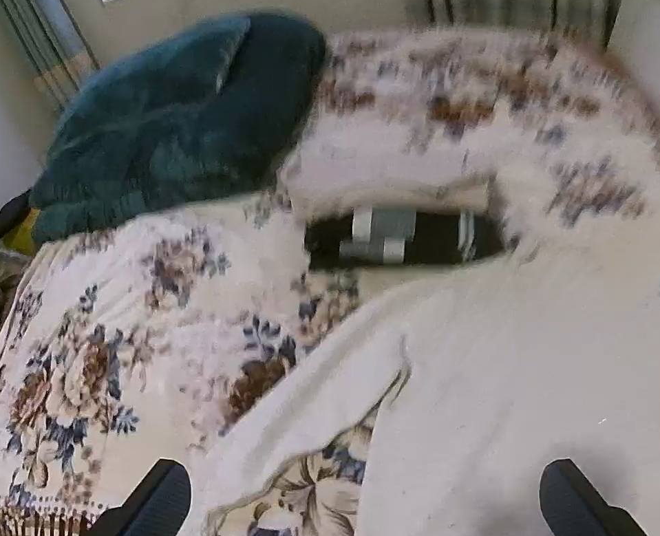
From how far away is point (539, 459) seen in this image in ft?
1.420

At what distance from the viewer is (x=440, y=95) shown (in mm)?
1030

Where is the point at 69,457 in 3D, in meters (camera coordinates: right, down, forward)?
(-0.480, 0.313, 0.600)

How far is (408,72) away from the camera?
3.789ft

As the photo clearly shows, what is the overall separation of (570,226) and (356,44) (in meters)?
1.086

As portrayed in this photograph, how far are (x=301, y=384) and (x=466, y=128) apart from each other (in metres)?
0.692

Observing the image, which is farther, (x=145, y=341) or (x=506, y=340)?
(x=145, y=341)

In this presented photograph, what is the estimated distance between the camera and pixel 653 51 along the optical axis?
0.818 m

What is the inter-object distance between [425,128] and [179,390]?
2.501ft

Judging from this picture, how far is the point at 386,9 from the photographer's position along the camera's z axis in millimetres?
1402

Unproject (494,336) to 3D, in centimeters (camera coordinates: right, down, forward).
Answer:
(23.3, 9.4, 56.3)

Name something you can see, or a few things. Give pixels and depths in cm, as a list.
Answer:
- white garment (499, 408): 49.2 cm
- floral bedspread (107, 345): 74.7 cm

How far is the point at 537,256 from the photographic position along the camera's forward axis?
0.642 m

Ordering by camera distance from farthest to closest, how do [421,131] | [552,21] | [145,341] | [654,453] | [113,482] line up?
[552,21] > [421,131] > [145,341] > [113,482] > [654,453]

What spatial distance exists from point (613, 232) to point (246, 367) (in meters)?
0.679

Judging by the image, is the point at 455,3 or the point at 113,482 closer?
the point at 113,482

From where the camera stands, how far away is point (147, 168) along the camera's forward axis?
0.928 meters

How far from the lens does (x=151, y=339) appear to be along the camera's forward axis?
0.727 metres
